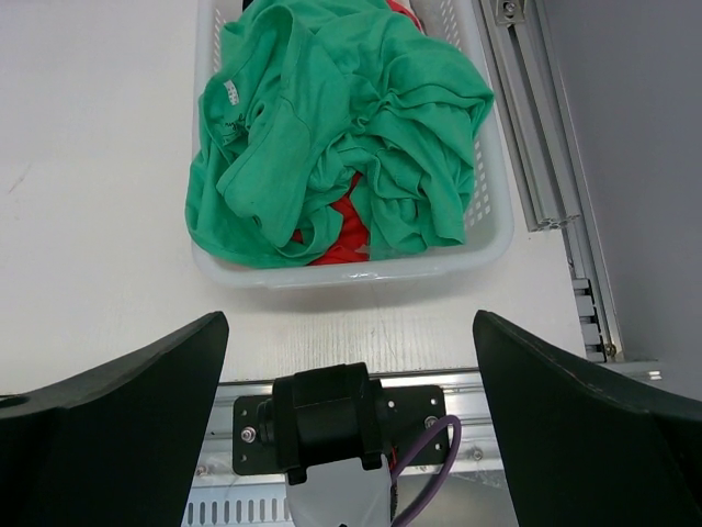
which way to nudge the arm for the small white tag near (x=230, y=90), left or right I'd say left.
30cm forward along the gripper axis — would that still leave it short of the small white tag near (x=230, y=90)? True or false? False.
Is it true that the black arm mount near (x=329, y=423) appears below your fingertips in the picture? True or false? True.
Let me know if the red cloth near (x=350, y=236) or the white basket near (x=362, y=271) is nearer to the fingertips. Go with the white basket.
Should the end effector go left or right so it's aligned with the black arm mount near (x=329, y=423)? The answer is left.
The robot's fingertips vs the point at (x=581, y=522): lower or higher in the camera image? The robot's fingertips are higher in the camera image.
